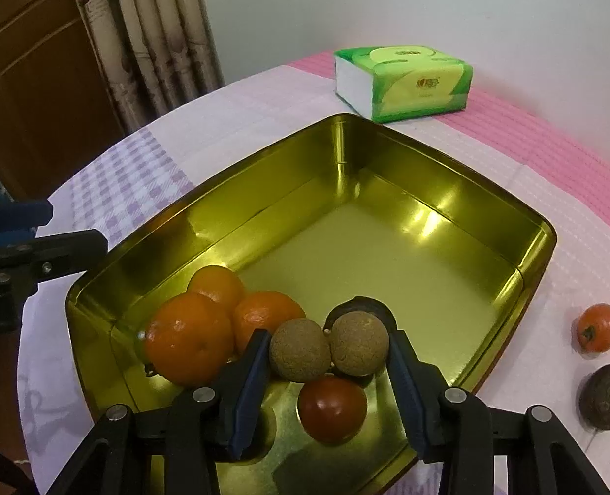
Between the green tissue pack at pixel (x=403, y=81) and the red fruit at pixel (x=331, y=409), how far is it? A rough figure will do. Tell me briefly.
=> About 285mm.
Between the spot at pixel (x=316, y=429) and the gold metal tray at pixel (x=535, y=239), how far is it? A rough figure will do. Tell me briefly.
=> About 153mm.
Between the spot at pixel (x=115, y=334) and the spot at pixel (x=294, y=139), how far is it? A rough figure will do. Tell me briefly.
=> About 182mm.
Between the spot at pixel (x=358, y=251) and the spot at pixel (x=114, y=363), how far is it? A rough figure will do. Tell me briefly.
=> About 172mm.
